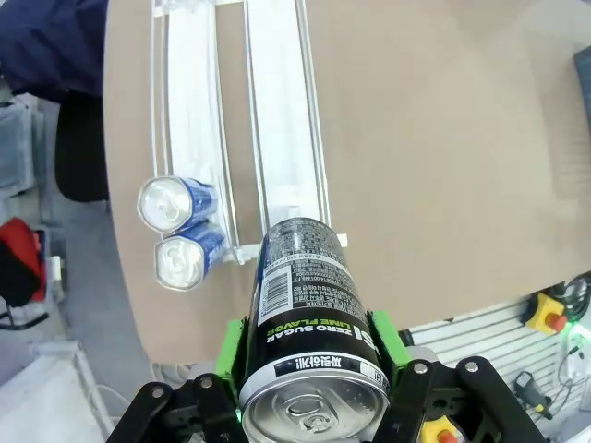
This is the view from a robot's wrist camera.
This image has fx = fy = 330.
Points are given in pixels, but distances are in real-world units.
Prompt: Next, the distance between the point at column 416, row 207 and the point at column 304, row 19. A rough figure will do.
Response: ~31 centimetres.

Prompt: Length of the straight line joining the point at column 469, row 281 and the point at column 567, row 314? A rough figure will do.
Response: ~43 centimetres.

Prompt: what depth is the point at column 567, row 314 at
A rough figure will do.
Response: ~61 centimetres.

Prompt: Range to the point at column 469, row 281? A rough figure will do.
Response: ~46 centimetres.

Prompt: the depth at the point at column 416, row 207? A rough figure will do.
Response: ~44 centimetres.

